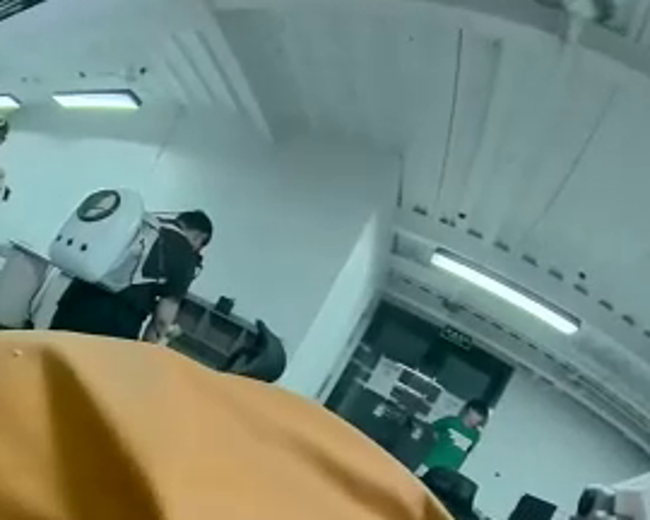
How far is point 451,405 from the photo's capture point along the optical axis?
14.402 feet

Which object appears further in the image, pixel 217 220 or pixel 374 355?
pixel 374 355

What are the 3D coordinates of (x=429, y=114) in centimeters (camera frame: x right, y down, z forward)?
(65.5, -87.8, 241.4)

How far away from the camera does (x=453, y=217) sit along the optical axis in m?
3.24

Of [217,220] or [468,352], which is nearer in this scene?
[217,220]

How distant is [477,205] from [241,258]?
177.3 centimetres

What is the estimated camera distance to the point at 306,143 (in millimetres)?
2929

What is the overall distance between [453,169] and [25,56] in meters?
3.89

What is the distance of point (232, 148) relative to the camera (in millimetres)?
3011

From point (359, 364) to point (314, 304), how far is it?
254.6cm

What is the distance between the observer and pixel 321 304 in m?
2.41

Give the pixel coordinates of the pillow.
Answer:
(133,461)

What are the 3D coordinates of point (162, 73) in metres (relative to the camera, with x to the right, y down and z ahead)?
(-1.193, -1.638, 2.898)

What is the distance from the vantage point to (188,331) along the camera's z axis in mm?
2334

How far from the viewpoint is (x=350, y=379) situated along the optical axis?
15.171 feet

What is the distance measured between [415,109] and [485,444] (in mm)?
3399

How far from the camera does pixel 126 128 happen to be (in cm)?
334.3

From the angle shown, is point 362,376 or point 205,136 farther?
point 362,376
